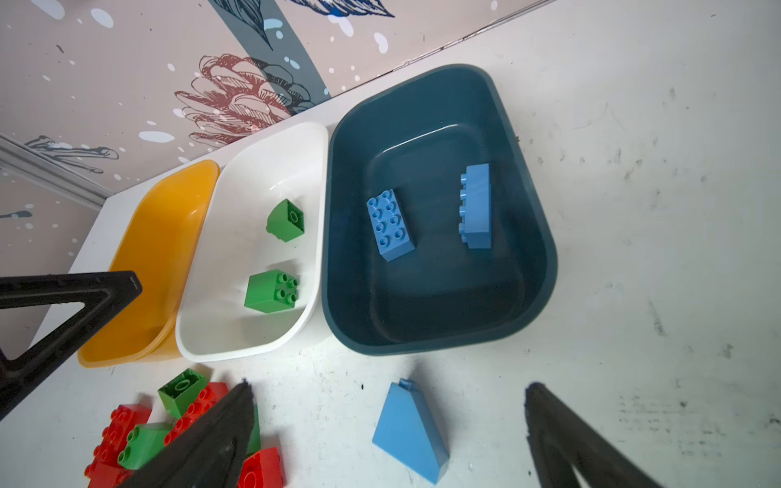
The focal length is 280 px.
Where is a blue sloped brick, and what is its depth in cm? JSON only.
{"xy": [411, 432], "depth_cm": 18.2}
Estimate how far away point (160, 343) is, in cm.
26.5
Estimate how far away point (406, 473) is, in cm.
20.0
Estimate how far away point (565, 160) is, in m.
0.252
